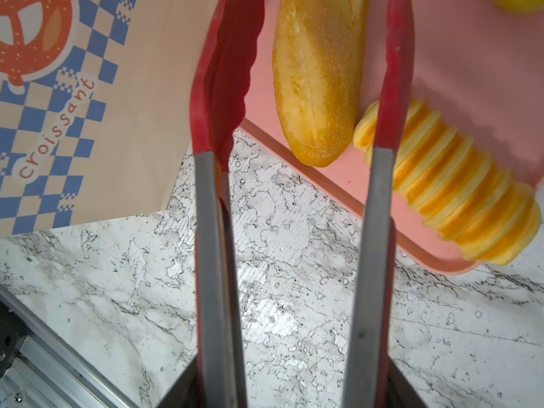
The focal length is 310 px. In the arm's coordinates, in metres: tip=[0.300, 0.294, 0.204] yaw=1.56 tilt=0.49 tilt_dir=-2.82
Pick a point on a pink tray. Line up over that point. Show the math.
Pink tray: pixel (519, 77)
Where the gripper would land: (325, 249)
Error right in the picture ≈ 0.154 m
Error up in the picture ≈ 0.134 m
Picture right, in the arm's axes = (cos(yaw), sin(yaw)) = (cos(1.56), sin(1.56)) = (0.011, 1.000)
Picture up, in the arm's axes = (-sin(yaw), cos(yaw)) = (-1.000, 0.011)
Move = error right × picture right + error up × picture up = 0.154 × (0.011, 1.000) + 0.134 × (-1.000, 0.011) = (-0.132, 0.155) m
New position = tip + move = (0.300, 0.294) + (-0.132, 0.155) = (0.168, 0.449) m
Length of the move = √((-0.132)² + 0.155²) = 0.204 m
Lined up before the move (within 0.02 m)? 0.204 ≥ 0.02, so no
